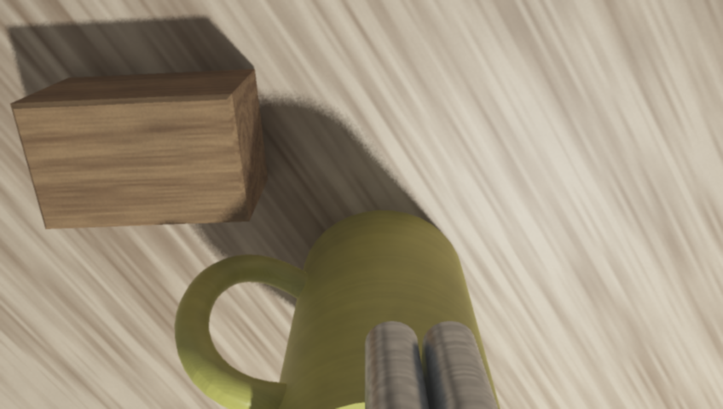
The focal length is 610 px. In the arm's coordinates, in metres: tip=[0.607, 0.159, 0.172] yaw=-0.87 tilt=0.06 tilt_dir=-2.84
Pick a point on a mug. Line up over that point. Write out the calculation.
Mug: at (331, 310)
Where the gripper would land: (392, 133)
Error right in the picture ≈ -0.019 m
Error up in the picture ≈ -0.036 m
Picture right, in the arm's axes = (cos(yaw), sin(yaw)) = (cos(-0.87), sin(-0.87)) = (0.645, -0.764)
Picture up, in the arm's axes = (-sin(yaw), cos(yaw)) = (0.764, 0.645)
Move = error right × picture right + error up × picture up = -0.019 × (0.645, -0.764) + (-0.036) × (0.764, 0.645) = (-0.040, -0.009) m
Goal = tip + move = (0.607, 0.159) + (-0.040, -0.009) = (0.567, 0.150) m
Distance to move = √((-0.040)² + (-0.009)²) = 0.041 m
Already lined up (within 0.02 m)? 0.041 ≥ 0.02, so no
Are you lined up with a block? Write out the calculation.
Block: at (145, 148)
Where the gripper would land: (392, 133)
Error right in the picture ≈ -0.079 m
Error up in the picture ≈ 0.006 m (measured in the arm's xy plane; from this camera angle, the point appears below the landing spot)
Picture right, in the arm's axes = (cos(yaw), sin(yaw)) = (cos(-0.87), sin(-0.87)) = (0.645, -0.764)
Picture up, in the arm's axes = (-sin(yaw), cos(yaw)) = (0.764, 0.645)
Move = error right × picture right + error up × picture up = -0.079 × (0.645, -0.764) + 0.006 × (0.764, 0.645) = (-0.046, 0.064) m
Goal = tip + move = (0.607, 0.159) + (-0.046, 0.064) = (0.561, 0.223) m
Distance to move = √((-0.046)² + 0.064²) = 0.079 m
Lined up (within 0.02 m)? 0.079 ≥ 0.02, so no
